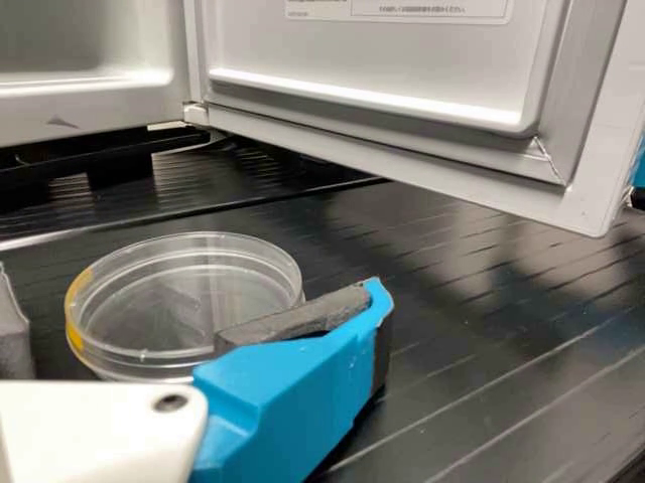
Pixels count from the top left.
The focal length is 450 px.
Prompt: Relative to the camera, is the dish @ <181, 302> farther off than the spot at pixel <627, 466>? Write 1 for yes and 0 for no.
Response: 1

